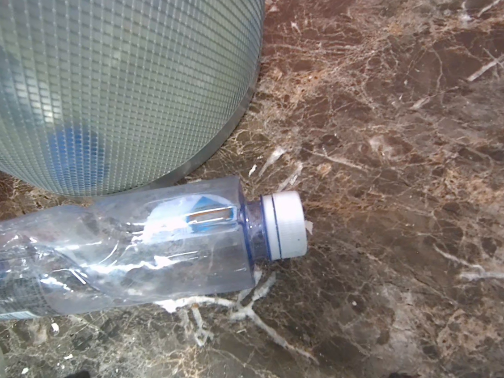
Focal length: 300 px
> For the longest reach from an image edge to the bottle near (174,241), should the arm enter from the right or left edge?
right
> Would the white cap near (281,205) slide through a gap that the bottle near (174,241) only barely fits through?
yes
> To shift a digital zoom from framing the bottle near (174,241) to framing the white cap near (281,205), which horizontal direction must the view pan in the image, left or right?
right
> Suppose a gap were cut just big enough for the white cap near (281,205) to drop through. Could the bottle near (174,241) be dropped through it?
no
